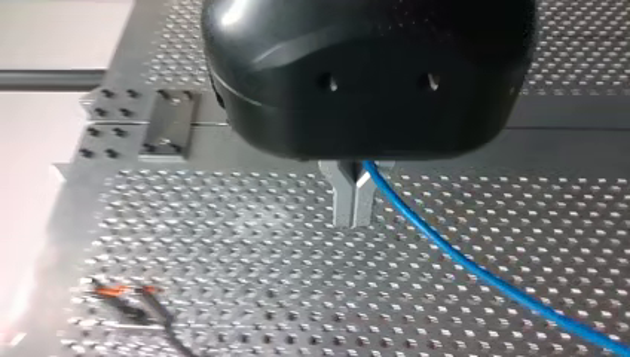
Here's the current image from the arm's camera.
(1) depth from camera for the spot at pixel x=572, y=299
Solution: 399 mm.
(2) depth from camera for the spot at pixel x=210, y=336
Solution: 391 mm.
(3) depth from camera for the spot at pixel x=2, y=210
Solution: 507 mm.
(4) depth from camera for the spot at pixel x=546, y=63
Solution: 557 mm.
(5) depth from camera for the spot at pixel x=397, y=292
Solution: 406 mm.
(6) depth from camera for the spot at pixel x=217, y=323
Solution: 397 mm.
